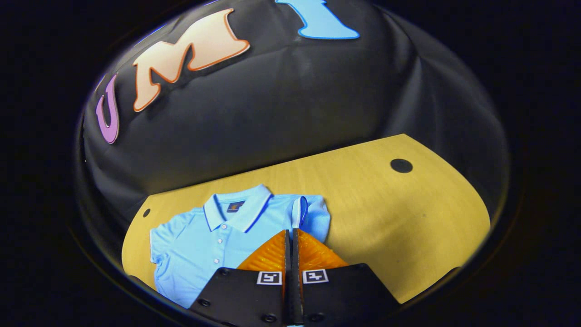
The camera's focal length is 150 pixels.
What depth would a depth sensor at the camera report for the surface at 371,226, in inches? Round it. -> 7 in
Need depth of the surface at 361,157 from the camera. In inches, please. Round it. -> 13 in
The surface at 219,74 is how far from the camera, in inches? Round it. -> 9 in
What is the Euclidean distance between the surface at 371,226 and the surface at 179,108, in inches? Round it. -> 19 in
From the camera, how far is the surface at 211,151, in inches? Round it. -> 13 in
